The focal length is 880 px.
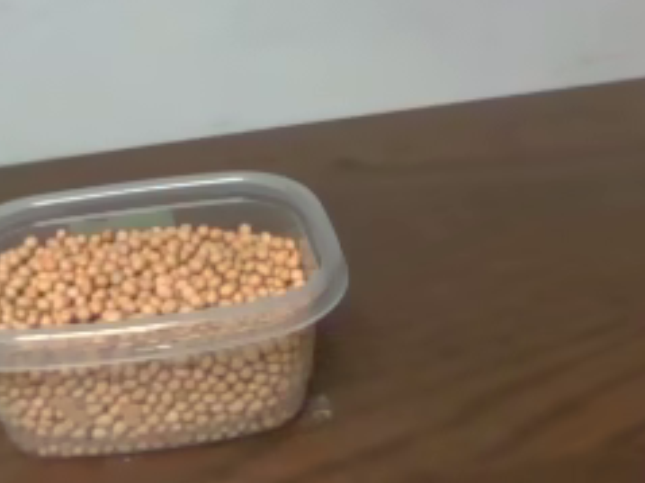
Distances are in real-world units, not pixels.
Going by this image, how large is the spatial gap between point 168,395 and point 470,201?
0.265m

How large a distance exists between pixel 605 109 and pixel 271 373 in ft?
1.339

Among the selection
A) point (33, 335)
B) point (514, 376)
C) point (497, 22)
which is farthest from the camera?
point (497, 22)

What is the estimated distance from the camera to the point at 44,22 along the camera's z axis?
0.557 m

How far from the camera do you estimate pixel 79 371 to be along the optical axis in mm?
305

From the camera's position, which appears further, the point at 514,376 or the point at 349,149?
the point at 349,149

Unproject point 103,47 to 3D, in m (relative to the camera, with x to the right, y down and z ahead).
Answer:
(-0.147, -0.130, 0.575)

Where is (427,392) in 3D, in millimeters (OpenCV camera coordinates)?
(43, 64, 378)

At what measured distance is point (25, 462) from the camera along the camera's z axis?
33.9 cm

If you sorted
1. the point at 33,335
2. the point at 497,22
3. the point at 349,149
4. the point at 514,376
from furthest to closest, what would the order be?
the point at 497,22
the point at 349,149
the point at 514,376
the point at 33,335

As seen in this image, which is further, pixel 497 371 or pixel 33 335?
pixel 497 371

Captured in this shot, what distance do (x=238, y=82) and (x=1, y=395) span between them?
0.346 meters

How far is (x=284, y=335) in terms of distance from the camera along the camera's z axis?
1.031ft

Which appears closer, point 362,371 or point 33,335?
point 33,335

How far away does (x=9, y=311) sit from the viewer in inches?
12.80

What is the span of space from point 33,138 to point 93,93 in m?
0.053

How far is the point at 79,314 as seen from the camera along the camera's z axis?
0.330m

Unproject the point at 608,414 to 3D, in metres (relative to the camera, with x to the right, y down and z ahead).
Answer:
(0.111, 0.069, 0.365)

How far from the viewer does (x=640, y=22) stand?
679 millimetres

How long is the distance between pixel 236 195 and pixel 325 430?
0.367 feet

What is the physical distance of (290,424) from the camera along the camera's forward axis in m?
0.360

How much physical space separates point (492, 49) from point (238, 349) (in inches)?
16.18

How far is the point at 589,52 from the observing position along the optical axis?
67.9 centimetres
